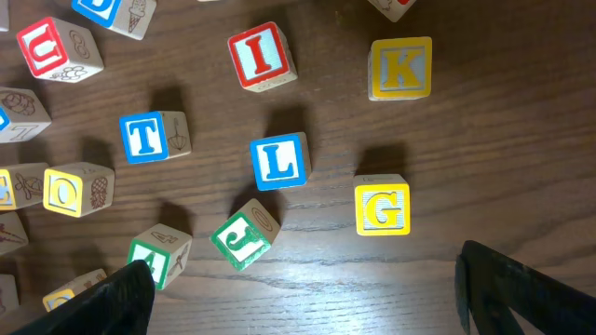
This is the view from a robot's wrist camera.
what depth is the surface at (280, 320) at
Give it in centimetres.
22.8 cm
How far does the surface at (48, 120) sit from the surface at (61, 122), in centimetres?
0.9 cm
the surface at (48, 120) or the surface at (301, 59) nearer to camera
the surface at (301, 59)
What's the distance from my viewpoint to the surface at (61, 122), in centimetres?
23.2 cm
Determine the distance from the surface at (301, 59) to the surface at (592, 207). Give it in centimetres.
20.0 cm
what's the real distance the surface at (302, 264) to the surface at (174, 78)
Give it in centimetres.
16.0 cm
